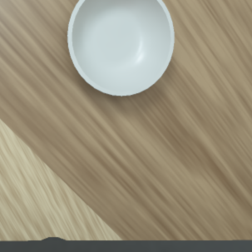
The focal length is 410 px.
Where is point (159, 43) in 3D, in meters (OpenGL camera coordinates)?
(0.026, 0.064, -0.315)

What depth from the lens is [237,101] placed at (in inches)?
14.64

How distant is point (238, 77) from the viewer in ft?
1.21

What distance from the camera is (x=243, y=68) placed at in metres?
0.37

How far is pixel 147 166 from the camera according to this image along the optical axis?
13.64 inches

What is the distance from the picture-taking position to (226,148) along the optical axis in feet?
1.23

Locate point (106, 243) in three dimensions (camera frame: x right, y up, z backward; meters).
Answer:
(-0.002, -0.013, -0.047)

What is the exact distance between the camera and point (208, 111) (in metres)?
0.36

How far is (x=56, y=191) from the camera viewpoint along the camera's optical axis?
320 mm

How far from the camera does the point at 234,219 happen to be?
0.39 meters

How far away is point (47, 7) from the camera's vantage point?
29.2 cm

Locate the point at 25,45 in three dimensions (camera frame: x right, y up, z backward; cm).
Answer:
(-7.2, 5.8, -29.0)
